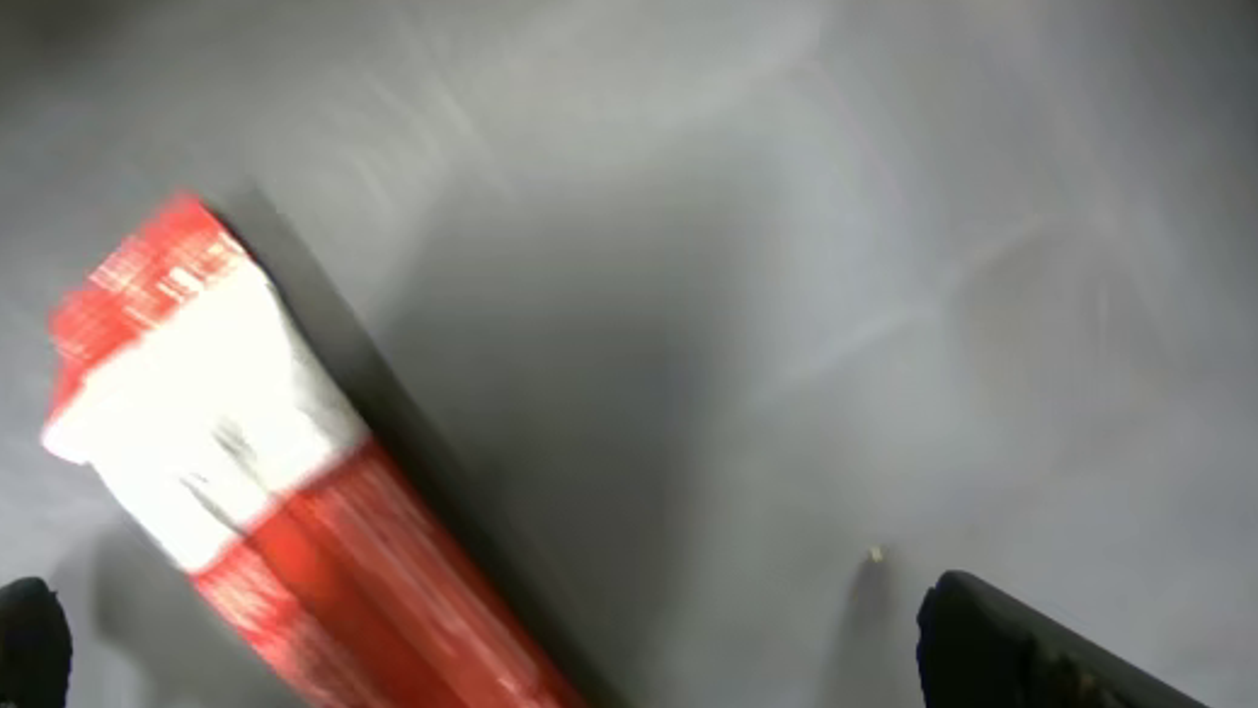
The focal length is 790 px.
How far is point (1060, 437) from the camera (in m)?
0.108
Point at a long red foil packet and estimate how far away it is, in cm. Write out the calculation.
Location: (204, 413)
Opposite edges: (226, 620), (406, 485)
Span in the image = √((406 - 226)² + (620 - 485)²) = 225 px
Physical span ≈ 2.7 cm
Depth = focal length · physical span / span in the image = 790 · 2.7 / 225 = 9.5 cm
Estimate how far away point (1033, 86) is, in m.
0.098
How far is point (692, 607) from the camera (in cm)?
11.0
